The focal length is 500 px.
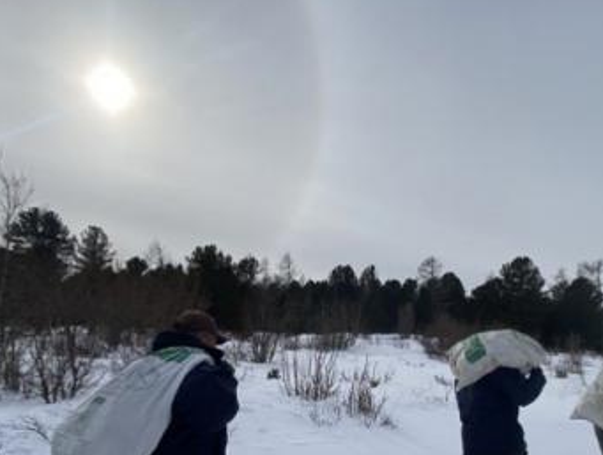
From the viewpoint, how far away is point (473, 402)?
3268mm

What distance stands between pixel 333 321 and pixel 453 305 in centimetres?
2353

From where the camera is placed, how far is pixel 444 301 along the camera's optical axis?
3798 cm

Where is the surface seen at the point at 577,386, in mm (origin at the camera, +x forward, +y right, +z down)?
(11895, 7136, 4117)

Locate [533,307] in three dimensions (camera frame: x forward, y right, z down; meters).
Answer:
(33.77, 16.50, 5.71)

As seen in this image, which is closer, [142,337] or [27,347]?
[27,347]

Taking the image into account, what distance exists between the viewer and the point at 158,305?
42.2ft

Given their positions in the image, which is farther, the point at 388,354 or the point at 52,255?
the point at 388,354

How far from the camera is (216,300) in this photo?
25275 mm

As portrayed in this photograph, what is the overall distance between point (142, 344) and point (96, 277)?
6.29 feet

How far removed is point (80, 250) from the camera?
1784cm

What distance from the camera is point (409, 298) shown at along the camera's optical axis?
43564 mm

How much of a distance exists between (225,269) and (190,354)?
2651 cm

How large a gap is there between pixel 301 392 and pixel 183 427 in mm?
6047

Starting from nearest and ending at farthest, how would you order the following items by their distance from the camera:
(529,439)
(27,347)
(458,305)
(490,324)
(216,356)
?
1. (216,356)
2. (529,439)
3. (27,347)
4. (490,324)
5. (458,305)

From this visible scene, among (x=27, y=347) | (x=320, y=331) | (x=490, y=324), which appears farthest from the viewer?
(x=490, y=324)

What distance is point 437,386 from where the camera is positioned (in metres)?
10.7

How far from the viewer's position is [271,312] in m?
14.1

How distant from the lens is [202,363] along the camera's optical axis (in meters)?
2.15

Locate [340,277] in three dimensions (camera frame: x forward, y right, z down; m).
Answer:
(46.61, 3.74, 4.83)

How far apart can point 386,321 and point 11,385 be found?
120 ft

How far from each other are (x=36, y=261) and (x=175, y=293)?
5.20m

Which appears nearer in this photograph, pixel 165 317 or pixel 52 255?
pixel 52 255
